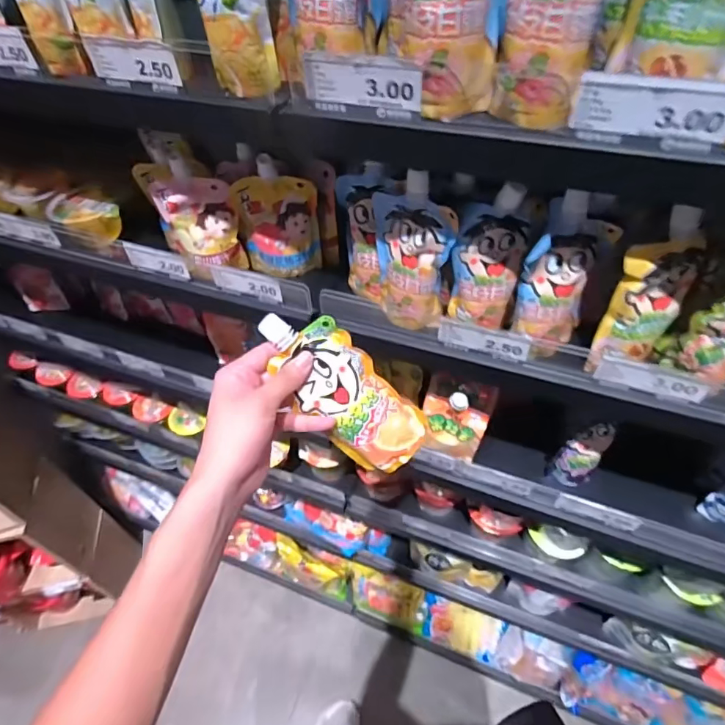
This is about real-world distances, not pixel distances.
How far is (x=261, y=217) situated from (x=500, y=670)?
1.354m

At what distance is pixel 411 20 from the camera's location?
30.4 centimetres

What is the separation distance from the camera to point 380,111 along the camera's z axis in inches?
13.69

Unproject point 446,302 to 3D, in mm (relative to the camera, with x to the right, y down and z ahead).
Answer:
(91, -65, 509)

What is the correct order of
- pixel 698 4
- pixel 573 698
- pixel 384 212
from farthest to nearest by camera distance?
pixel 573 698, pixel 384 212, pixel 698 4

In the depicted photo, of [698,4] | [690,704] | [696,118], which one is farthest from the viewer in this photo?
[690,704]

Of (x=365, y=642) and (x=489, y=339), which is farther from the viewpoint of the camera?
(x=365, y=642)

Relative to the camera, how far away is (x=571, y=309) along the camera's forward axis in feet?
1.453

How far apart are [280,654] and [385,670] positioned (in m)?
0.342

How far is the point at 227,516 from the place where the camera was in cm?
35.5

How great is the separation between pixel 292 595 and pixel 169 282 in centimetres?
135.3

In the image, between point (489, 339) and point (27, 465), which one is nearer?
point (489, 339)

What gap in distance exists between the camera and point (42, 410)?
4.278ft

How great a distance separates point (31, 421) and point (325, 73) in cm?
133.0

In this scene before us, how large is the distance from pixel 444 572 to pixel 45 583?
3.620ft

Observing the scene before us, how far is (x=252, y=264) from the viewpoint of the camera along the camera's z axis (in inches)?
23.65

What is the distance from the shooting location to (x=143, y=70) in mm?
398

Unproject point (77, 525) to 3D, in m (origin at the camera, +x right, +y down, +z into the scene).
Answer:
(-0.779, 0.444, 1.286)

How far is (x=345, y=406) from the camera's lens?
401mm

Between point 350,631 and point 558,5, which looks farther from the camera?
point 350,631

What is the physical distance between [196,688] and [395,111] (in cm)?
167.3

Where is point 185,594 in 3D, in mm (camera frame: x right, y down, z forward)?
(-127, 167, 338)

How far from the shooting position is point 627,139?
301mm
